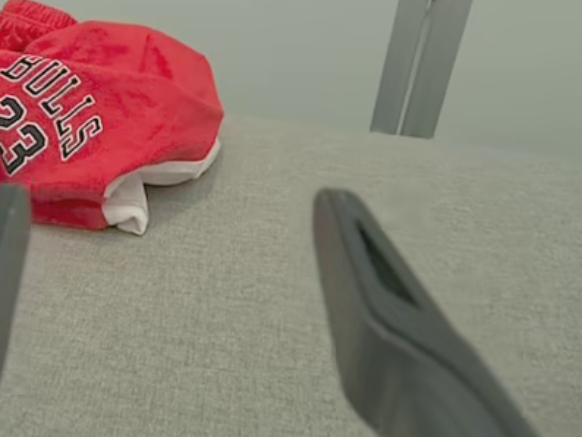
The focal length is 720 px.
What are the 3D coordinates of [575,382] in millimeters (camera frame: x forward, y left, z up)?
(332, -117, -68)

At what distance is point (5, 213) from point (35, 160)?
0.275 meters

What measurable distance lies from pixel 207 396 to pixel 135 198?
128mm

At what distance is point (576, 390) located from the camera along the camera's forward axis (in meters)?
0.327

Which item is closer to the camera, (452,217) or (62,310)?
(62,310)

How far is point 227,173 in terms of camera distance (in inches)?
17.38

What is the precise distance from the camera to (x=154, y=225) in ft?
1.238

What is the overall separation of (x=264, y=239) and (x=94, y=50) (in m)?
0.147

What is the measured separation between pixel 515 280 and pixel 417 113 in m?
0.527

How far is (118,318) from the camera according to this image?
1.025 ft

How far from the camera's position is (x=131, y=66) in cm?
41.0

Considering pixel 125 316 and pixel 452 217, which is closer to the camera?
pixel 125 316

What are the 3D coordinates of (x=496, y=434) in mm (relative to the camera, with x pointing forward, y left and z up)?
(75, -19, -21)

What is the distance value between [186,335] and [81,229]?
9.3 centimetres

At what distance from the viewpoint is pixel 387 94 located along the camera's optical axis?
87.6cm

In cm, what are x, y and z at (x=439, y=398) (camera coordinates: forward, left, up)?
(7.9, -1.5, -1.8)

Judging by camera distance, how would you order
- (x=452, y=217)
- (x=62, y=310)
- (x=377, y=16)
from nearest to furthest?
(x=62, y=310) < (x=452, y=217) < (x=377, y=16)

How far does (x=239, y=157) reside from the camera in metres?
0.464

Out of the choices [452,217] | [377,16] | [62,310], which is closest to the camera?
[62,310]

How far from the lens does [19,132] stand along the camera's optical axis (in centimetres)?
34.6

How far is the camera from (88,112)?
0.355 m

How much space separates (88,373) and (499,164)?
0.343 m
